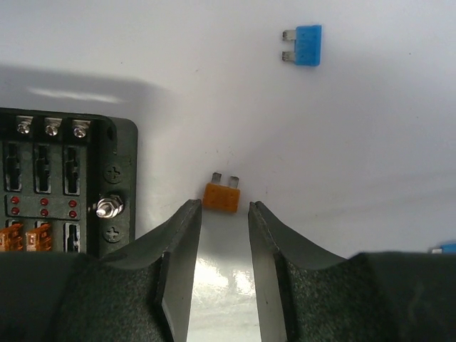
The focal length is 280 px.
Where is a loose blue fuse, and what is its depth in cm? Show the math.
Position in the image: (306, 35)
Edge pixels: (300, 65), (302, 26)
Span in the image = sqrt((302 - 300)^2 + (65 - 26)^2) = 39 px
Actual span ≈ 1.9 cm
Depth = focal length * actual span / span in the image = 280 * 1.9 / 39 = 13.6 cm
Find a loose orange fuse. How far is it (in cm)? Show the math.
Position in the image: (221, 197)
Edge pixels: (205, 189), (239, 195)
Span in the image = sqrt((239 - 205)^2 + (195 - 189)^2) = 35 px
Actual span ≈ 1.8 cm
Depth = focal length * actual span / span in the image = 280 * 1.8 / 35 = 14.4 cm
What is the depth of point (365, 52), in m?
0.142
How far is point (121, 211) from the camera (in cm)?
13.8
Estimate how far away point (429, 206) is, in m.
0.157
